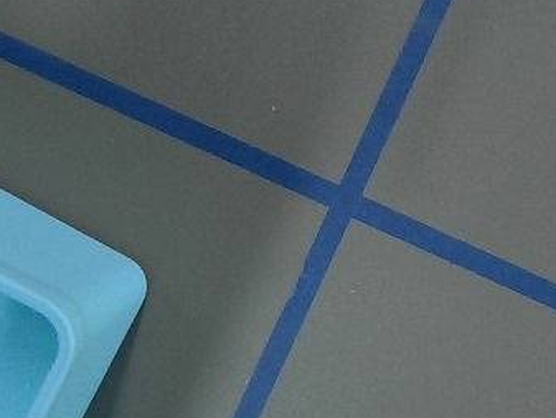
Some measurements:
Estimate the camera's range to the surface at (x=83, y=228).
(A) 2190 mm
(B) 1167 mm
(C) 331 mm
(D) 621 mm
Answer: (C) 331 mm
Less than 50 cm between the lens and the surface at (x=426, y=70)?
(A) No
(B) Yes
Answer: (B) Yes
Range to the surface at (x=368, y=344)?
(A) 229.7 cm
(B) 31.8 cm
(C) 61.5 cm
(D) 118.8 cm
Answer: (B) 31.8 cm
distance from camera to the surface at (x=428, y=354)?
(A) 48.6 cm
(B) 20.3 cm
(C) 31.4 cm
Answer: (C) 31.4 cm
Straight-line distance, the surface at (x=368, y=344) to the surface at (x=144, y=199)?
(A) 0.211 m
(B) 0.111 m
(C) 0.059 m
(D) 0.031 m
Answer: (B) 0.111 m
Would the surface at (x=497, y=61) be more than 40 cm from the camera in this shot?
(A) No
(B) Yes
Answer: (A) No
